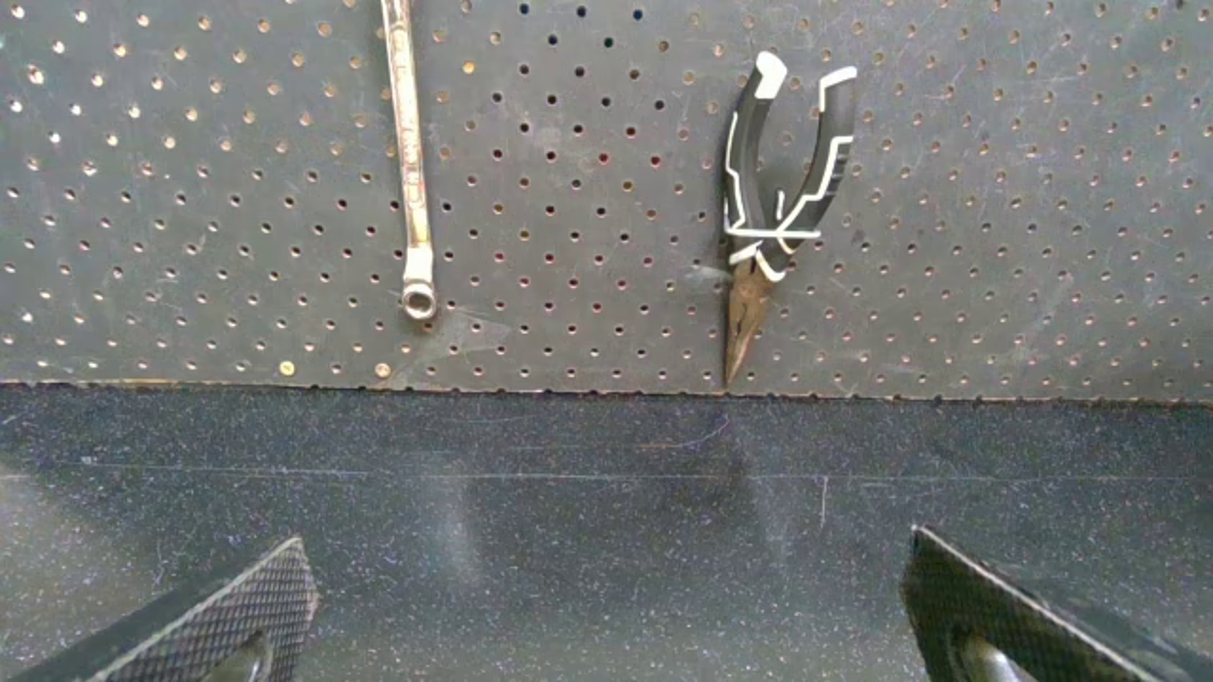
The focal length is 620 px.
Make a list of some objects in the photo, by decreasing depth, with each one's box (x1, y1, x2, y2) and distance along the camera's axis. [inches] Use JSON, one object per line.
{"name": "metal wrench", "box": [383, 0, 438, 320], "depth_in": 12.7}
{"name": "grey metal pegboard", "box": [0, 0, 1213, 400], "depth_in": 11.8}
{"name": "black and white pliers", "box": [724, 51, 857, 385], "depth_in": 11.1}

